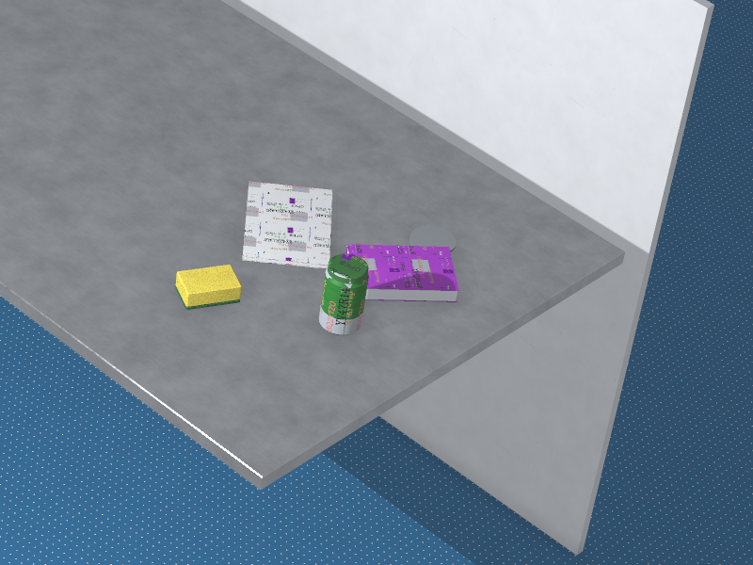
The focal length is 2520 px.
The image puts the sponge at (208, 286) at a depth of 4.36 m.
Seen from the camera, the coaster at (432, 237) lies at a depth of 4.61 m.
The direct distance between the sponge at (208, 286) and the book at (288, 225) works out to 0.27 m.
